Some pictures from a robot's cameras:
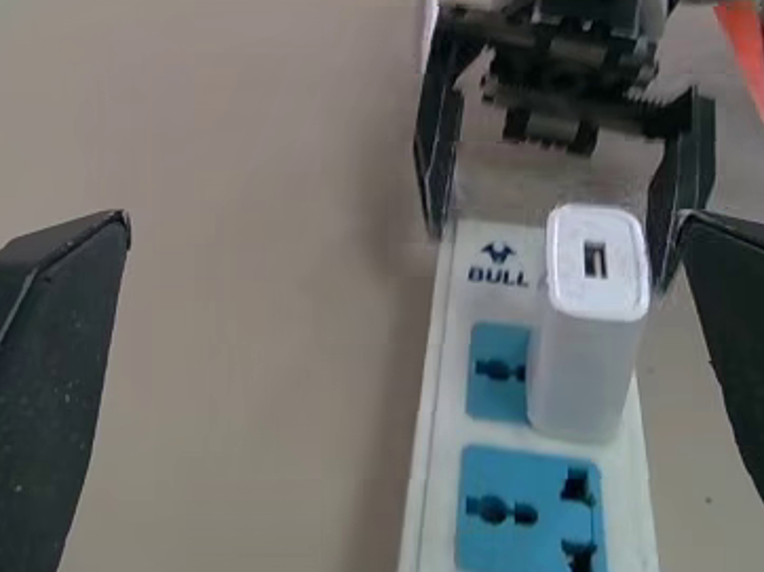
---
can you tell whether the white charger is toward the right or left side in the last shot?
Right
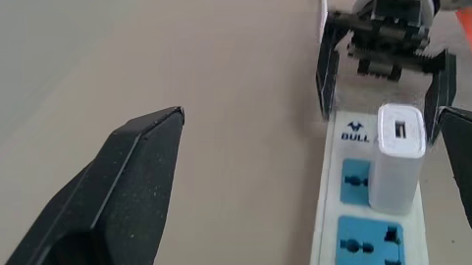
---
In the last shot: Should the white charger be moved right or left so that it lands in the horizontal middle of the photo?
Left
